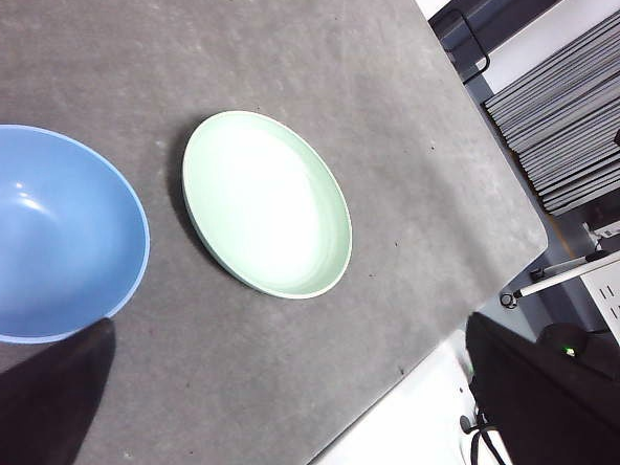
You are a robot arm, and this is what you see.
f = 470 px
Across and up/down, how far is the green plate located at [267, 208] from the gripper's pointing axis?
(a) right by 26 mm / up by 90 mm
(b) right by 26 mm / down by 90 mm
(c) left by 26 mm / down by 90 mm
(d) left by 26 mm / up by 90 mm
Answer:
c
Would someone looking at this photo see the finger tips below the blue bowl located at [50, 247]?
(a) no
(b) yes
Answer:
b
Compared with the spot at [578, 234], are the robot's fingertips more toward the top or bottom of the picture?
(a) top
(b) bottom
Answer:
b
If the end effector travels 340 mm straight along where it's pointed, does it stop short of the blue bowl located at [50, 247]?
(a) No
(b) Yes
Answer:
a
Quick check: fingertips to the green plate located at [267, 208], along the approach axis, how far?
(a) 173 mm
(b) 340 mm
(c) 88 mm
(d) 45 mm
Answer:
b
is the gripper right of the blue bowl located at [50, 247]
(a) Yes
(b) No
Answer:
a
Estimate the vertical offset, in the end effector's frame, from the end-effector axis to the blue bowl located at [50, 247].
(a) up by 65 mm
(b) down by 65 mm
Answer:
b
